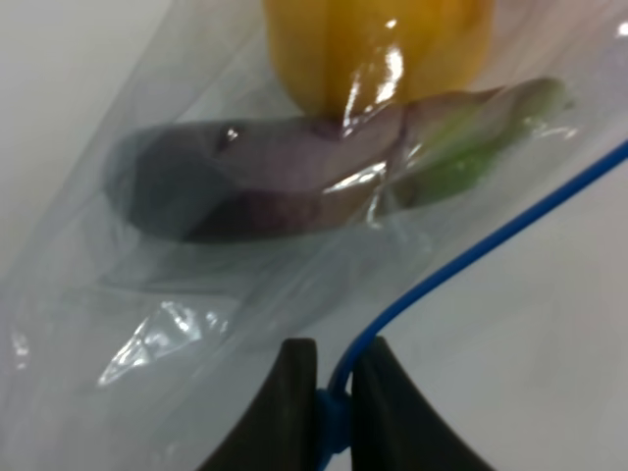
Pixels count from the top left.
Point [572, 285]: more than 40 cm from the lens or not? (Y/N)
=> N.
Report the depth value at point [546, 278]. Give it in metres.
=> About 0.171 m.
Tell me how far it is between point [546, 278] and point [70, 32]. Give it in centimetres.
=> About 20.6 cm.
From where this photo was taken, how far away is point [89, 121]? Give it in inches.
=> About 9.2 in.
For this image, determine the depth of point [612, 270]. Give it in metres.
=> About 0.165 m.
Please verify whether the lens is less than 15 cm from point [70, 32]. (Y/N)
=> N.
